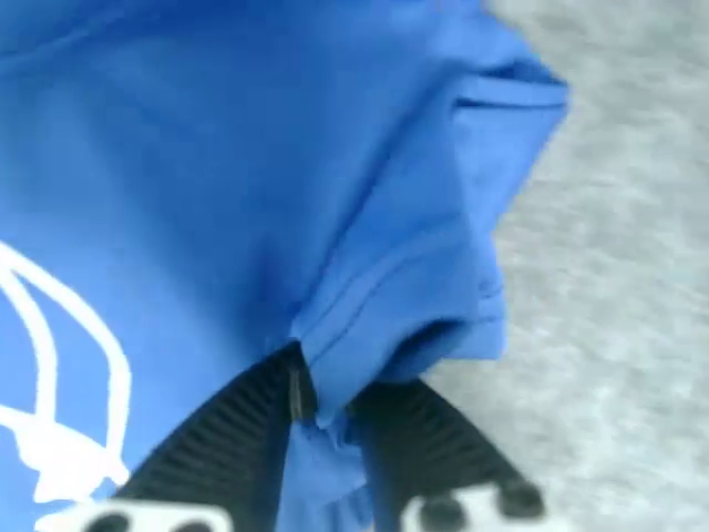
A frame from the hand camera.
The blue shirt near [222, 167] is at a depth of 118 mm.
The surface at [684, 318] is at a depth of 139 mm.
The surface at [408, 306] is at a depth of 116 mm.
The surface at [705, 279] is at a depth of 134 mm.
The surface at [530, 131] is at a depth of 110 mm.
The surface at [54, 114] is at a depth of 113 mm.
